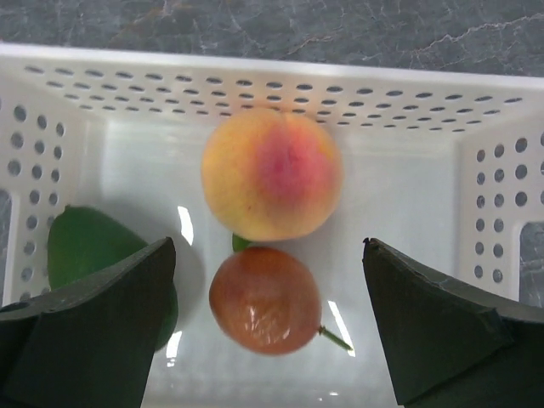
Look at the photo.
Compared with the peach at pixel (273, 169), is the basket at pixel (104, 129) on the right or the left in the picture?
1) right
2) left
2
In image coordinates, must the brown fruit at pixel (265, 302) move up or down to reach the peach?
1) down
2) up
2
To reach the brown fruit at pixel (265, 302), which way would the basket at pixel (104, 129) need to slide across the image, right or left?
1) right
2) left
1
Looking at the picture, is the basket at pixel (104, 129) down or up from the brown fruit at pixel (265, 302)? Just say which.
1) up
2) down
1
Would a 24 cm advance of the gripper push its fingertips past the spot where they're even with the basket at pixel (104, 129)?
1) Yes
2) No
1
